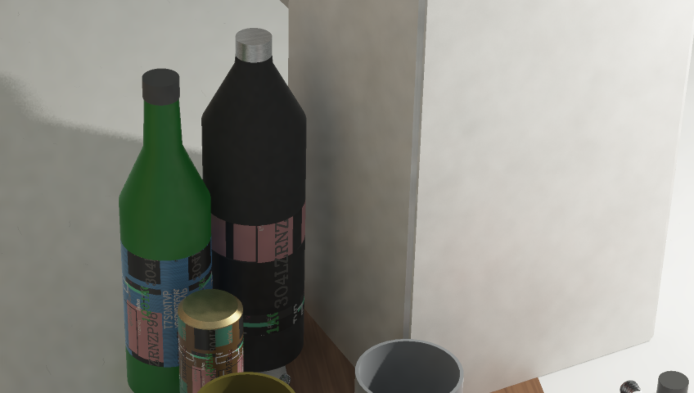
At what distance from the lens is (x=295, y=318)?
1731 mm

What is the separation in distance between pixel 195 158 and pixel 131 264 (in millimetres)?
414

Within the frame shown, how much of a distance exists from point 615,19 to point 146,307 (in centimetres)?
45.4

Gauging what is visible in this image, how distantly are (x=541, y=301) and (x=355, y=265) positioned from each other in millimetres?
163

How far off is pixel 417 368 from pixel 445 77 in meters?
0.259

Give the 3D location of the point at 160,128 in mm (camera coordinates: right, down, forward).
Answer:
(-149, -54, 1576)

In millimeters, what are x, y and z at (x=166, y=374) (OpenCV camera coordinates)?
(-154, 152, 1682)

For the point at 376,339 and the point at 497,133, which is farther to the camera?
the point at 376,339

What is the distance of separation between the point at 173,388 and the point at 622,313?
0.403 m

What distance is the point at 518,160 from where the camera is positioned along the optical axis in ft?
5.240

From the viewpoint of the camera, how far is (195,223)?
161.2 cm

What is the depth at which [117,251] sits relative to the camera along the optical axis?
1.891 meters

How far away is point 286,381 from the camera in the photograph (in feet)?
5.610

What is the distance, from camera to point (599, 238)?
169.0 centimetres

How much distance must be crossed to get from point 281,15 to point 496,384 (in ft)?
2.375

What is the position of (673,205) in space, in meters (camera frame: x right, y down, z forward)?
(0.328, 0.009, 1.981)

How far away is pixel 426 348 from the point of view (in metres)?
1.614

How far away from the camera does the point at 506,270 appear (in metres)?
1.654

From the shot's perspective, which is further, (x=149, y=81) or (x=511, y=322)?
(x=511, y=322)

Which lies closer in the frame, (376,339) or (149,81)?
(149,81)

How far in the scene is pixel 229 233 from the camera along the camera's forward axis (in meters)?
1.663
